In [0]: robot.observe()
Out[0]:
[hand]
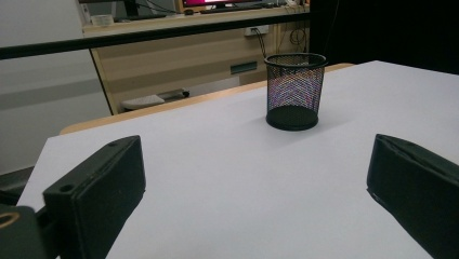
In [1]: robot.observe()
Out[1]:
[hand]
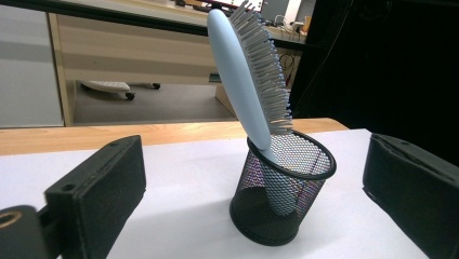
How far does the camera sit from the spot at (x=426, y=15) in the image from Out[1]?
107.4cm.

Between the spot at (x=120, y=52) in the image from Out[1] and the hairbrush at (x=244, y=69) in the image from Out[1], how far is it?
About 123.9cm.

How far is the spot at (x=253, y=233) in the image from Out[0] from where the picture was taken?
It's about 20.0cm away.

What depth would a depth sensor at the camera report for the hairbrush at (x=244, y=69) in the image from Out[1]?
Looks like 15.3cm.

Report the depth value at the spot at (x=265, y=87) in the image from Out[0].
It's about 53.3cm away.

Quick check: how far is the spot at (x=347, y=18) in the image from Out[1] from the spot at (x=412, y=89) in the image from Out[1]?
Close to 49.6cm.

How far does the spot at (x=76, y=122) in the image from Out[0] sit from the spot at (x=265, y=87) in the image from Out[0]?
approx 121.1cm

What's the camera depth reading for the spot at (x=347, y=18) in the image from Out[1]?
Its depth is about 126.3cm.

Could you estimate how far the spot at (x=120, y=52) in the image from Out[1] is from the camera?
119.7cm.

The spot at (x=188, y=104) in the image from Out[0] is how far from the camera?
It's roughly 53.4cm from the lens.

